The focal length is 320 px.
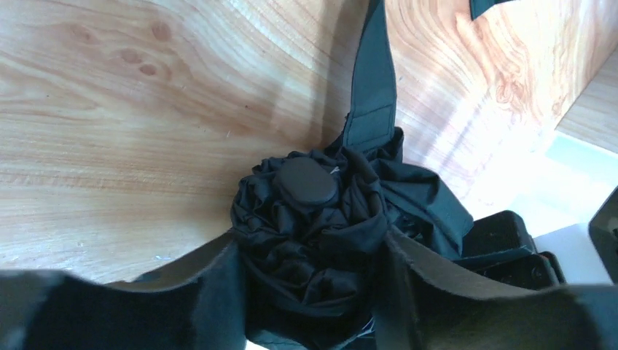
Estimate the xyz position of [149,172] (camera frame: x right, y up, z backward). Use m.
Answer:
(-0.055, 0.002, -0.104)

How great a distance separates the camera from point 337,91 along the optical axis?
14.3 cm

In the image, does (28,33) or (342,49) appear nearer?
(28,33)

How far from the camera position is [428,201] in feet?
0.50

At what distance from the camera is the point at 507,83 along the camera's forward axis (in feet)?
0.91

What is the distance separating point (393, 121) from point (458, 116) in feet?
0.39

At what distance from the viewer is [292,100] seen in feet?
0.42

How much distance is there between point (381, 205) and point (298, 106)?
5.4cm

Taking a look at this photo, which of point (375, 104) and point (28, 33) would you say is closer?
point (28, 33)

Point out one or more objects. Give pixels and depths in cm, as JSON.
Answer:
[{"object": "round top cap", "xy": [304, 181], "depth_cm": 11.5}]

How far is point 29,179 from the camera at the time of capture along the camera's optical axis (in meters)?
0.08

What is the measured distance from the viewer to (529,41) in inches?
10.32

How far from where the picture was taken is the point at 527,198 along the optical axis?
19.82 inches

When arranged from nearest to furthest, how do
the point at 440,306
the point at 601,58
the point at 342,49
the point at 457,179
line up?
the point at 440,306, the point at 342,49, the point at 457,179, the point at 601,58

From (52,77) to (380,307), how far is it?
0.12 metres

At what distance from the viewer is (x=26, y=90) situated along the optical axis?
74 mm

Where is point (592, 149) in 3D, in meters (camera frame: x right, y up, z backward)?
(0.447, 0.046, -0.502)

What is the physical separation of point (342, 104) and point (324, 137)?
18 millimetres
